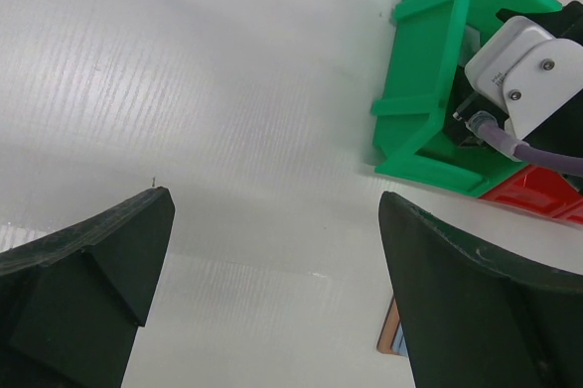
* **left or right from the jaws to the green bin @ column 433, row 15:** right
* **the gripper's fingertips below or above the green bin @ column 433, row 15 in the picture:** below
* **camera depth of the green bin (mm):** 311
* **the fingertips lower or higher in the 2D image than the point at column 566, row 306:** higher
